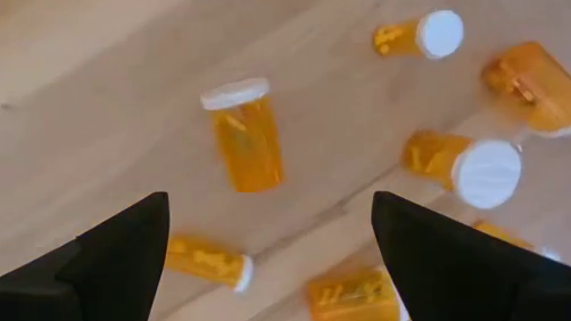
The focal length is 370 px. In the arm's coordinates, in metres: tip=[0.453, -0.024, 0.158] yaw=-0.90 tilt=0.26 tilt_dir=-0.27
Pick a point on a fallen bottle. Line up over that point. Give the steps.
Fallen bottle: at (245, 138)
Spot straight below the gripper: (208, 129)
Gap right in the picture ≈ 0.019 m
Gap up in the picture ≈ -0.001 m
Picture right, in the arm's axes = (cos(yaw), sin(yaw)) = (cos(-0.90), sin(-0.90)) = (0.622, -0.783)
Picture up, in the arm's axes = (-sin(yaw), cos(yaw)) = (0.783, 0.622)
Move = gap right · picture right + gap up · picture up = 0.019 · (0.622, -0.783) + (-0.001) · (0.783, 0.622) = (0.011, -0.015) m
Goal = tip + move = (0.453, -0.024) + (0.011, -0.015) = (0.464, -0.039) m
Length of the move = √(0.011² + (-0.015)²) = 0.019 m
Lined up to begin with (within 0.02 m)? 0.019 < 0.02, so yes
